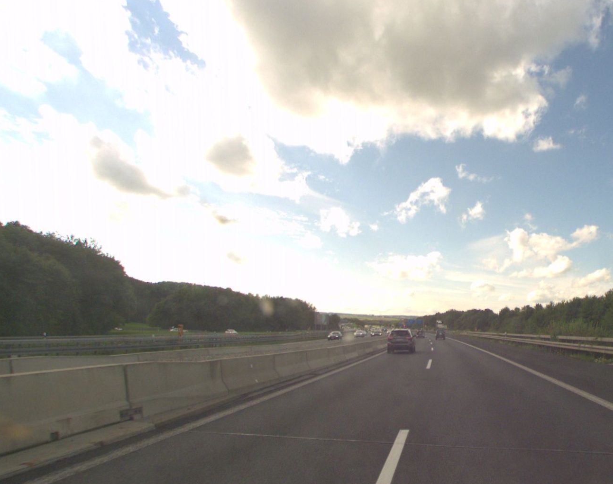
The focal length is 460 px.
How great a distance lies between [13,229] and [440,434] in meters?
81.4

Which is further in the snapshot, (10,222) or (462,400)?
(10,222)

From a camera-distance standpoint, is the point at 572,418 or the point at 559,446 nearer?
the point at 559,446

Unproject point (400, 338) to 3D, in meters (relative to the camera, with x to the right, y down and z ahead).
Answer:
(6.14, 6.14, 29.19)

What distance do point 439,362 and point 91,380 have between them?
16544 millimetres

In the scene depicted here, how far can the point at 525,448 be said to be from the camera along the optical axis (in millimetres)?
5021

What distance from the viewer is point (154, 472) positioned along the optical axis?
535 centimetres

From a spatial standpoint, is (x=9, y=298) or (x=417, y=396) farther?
(x=9, y=298)

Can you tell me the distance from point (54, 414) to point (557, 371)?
46.1 ft

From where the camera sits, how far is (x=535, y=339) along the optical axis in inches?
1294

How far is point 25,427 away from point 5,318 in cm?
6504

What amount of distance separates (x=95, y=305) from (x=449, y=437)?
80.7 meters

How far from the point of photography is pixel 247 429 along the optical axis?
7.37 meters

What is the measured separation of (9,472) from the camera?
564cm

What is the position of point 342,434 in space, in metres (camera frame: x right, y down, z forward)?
(0.52, 2.80, 6.56)

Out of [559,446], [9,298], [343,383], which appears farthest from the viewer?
[9,298]

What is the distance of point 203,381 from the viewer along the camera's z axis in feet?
35.5

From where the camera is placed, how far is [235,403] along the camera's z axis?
1042 cm

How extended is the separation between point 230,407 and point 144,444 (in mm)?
3243

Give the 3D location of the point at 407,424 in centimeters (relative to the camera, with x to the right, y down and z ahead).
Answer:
(163, 290, 701)

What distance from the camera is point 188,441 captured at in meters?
6.82

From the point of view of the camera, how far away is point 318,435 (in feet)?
21.7

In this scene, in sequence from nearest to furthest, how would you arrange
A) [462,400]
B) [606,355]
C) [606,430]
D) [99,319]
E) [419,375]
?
[606,430]
[462,400]
[419,375]
[606,355]
[99,319]
